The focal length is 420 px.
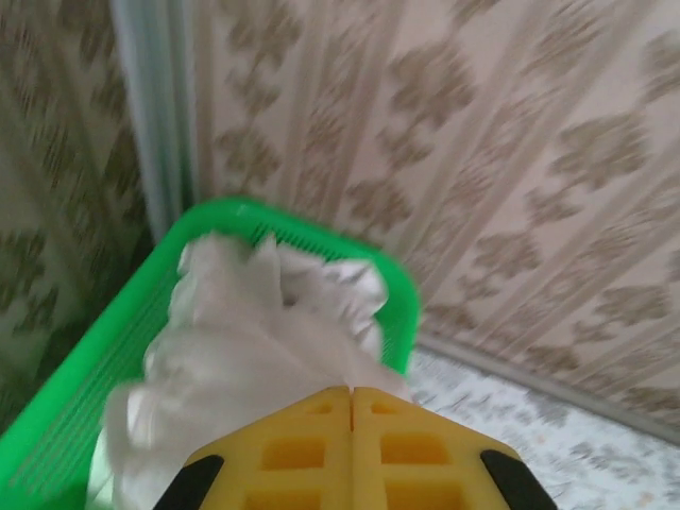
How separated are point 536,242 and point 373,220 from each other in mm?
162

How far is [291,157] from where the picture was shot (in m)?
0.407

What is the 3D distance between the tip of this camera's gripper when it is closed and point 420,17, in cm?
28.1

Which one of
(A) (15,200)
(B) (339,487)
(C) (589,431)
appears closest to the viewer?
(B) (339,487)

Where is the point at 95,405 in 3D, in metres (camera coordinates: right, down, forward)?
(-0.208, 0.125, 0.343)

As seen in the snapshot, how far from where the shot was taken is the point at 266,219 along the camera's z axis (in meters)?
0.457

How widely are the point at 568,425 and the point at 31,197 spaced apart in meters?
0.592

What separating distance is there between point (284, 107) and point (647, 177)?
30.4 cm

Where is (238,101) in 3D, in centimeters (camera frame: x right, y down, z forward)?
(-9.6, -14.1, 37.6)

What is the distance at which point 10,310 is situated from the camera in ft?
1.004

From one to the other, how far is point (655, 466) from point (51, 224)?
685 mm

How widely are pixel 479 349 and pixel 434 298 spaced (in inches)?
4.41

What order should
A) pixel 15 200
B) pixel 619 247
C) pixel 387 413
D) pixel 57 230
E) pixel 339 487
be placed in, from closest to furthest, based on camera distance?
pixel 339 487, pixel 387 413, pixel 15 200, pixel 57 230, pixel 619 247

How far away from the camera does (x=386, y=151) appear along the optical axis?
1.219ft

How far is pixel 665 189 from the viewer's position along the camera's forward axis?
325 mm

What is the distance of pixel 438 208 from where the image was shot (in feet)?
1.323

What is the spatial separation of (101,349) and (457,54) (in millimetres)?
358

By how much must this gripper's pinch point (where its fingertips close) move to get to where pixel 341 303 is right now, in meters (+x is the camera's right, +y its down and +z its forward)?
(-0.004, 0.016, 0.349)

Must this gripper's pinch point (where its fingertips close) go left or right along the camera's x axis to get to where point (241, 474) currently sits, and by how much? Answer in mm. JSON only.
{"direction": "left", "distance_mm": 17}

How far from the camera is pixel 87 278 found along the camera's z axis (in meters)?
0.389

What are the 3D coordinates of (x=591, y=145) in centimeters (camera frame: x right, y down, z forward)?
(19.1, -8.5, 31.6)

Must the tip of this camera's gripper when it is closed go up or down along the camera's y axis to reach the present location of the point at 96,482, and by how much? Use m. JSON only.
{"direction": "down", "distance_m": 0.150}

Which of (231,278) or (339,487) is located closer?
(339,487)

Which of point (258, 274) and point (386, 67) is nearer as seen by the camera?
point (386, 67)

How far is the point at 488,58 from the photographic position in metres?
0.292

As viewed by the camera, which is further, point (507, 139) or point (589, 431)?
point (589, 431)

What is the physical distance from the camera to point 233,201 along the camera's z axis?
456 mm
